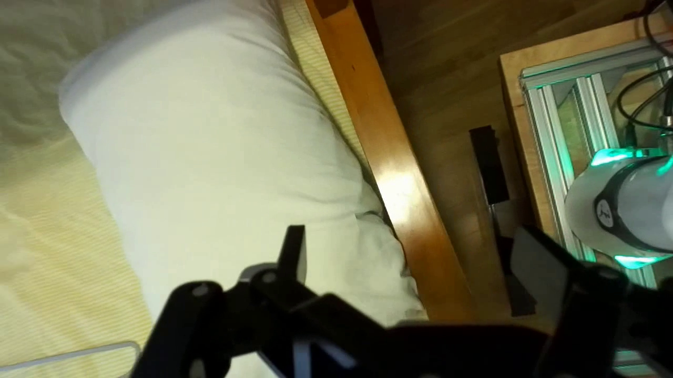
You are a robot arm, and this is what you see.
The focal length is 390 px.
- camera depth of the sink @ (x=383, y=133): Not in this picture
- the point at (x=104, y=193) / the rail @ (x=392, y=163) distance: 424mm
